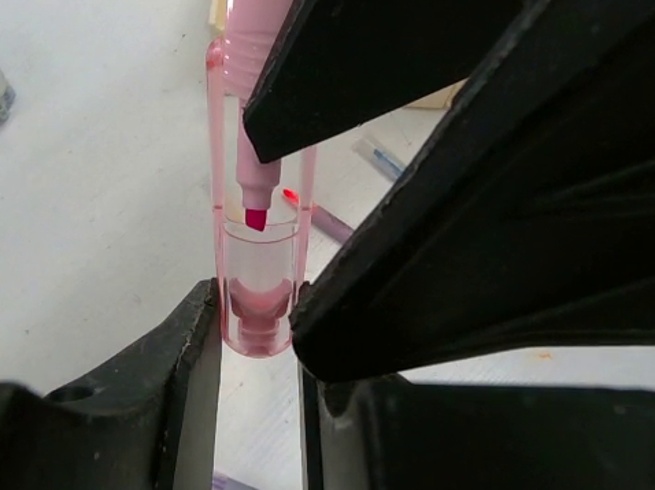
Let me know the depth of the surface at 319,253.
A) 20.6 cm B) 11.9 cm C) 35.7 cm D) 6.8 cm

C)

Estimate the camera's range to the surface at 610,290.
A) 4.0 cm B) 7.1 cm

B)

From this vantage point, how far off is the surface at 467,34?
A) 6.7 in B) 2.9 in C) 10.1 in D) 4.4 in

D)

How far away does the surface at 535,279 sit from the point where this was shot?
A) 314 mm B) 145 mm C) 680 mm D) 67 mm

D)

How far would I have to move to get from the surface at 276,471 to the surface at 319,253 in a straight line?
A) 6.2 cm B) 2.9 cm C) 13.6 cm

C)

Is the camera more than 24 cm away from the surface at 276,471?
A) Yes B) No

A)

